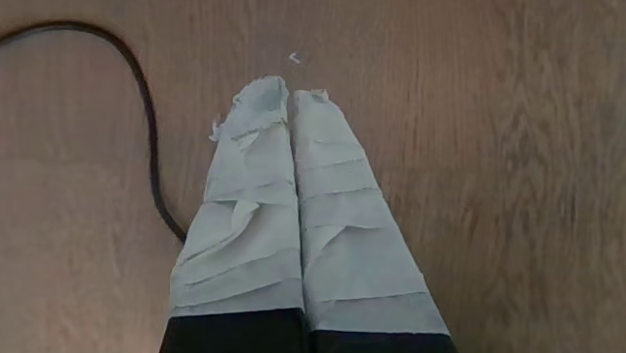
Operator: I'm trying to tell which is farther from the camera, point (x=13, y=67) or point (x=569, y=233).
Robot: point (x=569, y=233)
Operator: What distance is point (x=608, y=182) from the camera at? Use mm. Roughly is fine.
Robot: 707 millimeters
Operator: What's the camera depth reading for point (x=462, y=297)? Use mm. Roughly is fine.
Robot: 703 millimeters
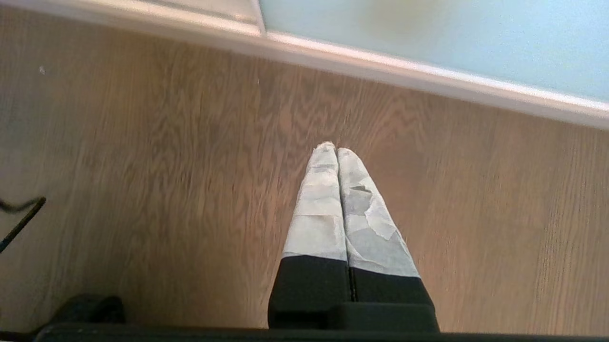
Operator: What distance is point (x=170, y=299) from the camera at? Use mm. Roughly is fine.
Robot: 560 millimeters
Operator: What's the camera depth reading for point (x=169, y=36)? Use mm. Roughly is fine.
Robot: 559 millimeters
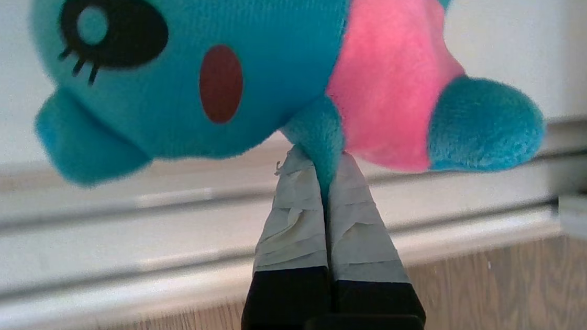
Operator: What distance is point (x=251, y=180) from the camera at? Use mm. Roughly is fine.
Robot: 223 millimeters
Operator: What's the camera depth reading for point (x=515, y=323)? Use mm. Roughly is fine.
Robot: 372 millimeters
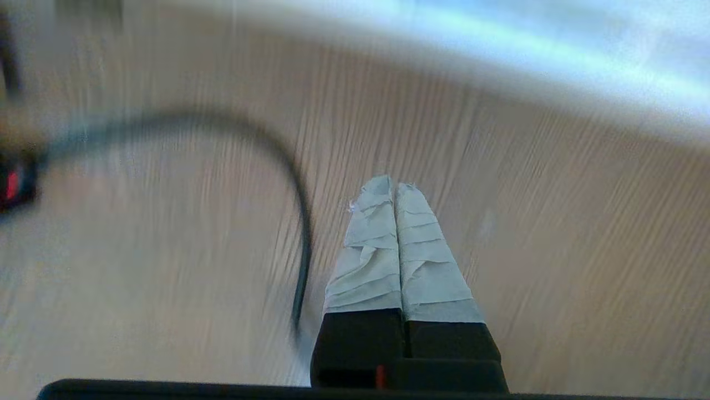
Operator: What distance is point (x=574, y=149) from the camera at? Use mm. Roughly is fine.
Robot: 258 millimeters
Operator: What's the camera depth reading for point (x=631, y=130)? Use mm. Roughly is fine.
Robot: 249 millimeters
